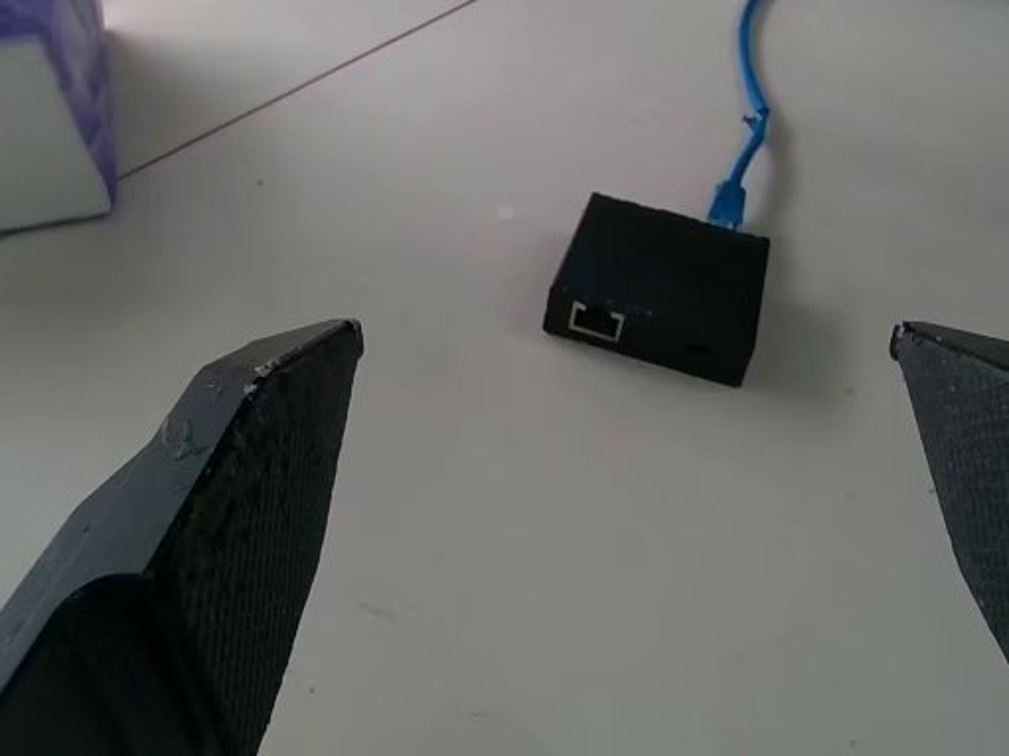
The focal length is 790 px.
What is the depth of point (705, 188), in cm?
27.3
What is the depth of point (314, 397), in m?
0.085
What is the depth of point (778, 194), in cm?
27.3
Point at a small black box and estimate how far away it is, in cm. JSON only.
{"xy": [660, 287], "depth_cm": 21.4}
